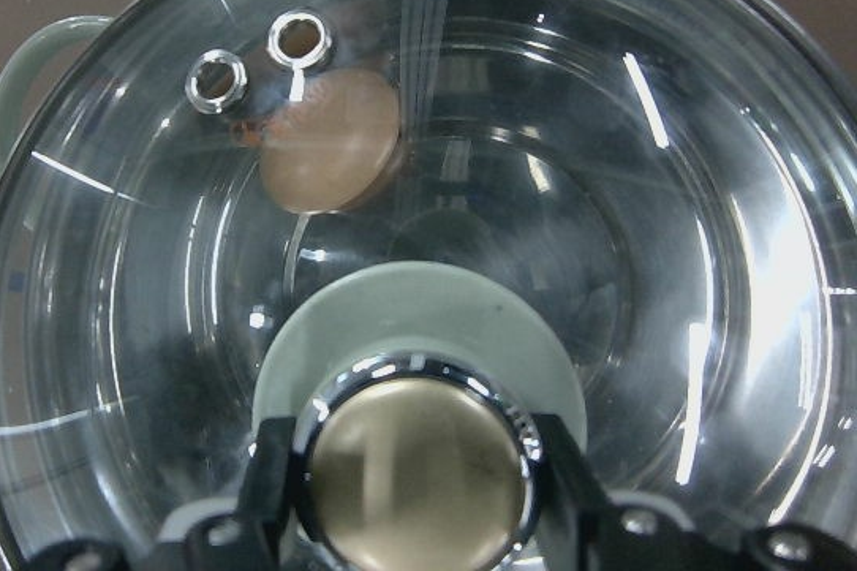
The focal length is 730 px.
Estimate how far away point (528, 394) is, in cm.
14.6
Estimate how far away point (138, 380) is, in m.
0.224
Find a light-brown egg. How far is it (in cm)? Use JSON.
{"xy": [328, 143], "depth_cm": 25.4}
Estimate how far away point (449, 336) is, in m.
0.146
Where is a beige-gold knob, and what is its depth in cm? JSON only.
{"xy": [415, 468], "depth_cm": 12.7}
